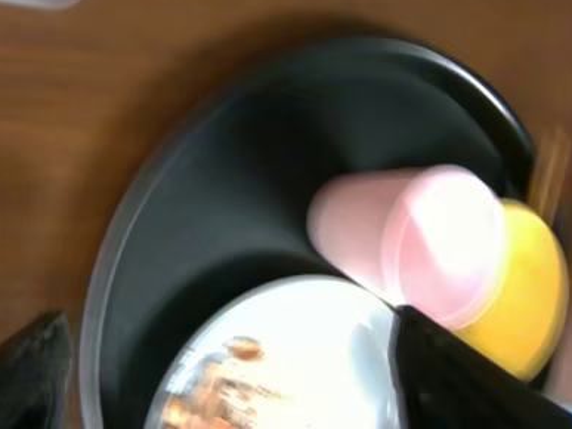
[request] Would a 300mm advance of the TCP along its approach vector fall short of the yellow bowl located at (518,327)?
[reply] no
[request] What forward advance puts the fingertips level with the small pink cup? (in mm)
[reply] 154
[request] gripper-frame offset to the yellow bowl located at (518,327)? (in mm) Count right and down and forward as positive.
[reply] 195, 172, 173
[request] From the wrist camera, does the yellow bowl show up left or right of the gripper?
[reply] right
